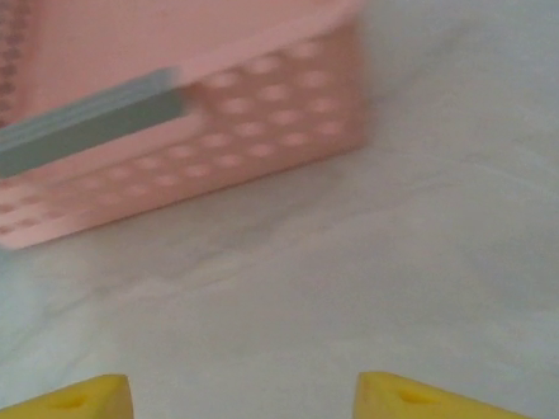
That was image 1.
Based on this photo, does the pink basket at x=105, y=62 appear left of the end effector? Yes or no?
Yes.

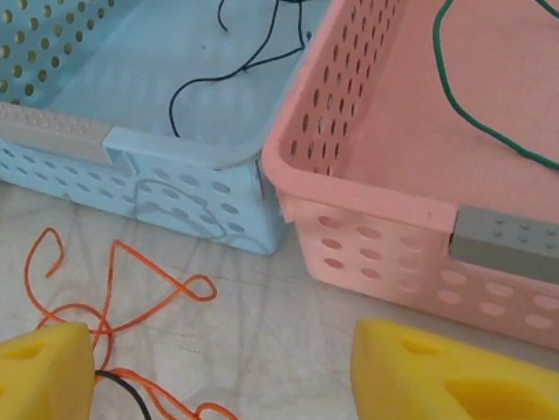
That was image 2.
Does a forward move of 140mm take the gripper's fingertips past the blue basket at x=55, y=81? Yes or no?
No.

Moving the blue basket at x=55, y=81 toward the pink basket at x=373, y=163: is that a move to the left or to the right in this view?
Right.

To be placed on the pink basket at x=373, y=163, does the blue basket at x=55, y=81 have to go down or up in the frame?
Down.

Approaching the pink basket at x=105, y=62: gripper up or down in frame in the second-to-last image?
Up.

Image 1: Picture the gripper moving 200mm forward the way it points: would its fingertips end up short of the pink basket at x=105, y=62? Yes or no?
Yes.

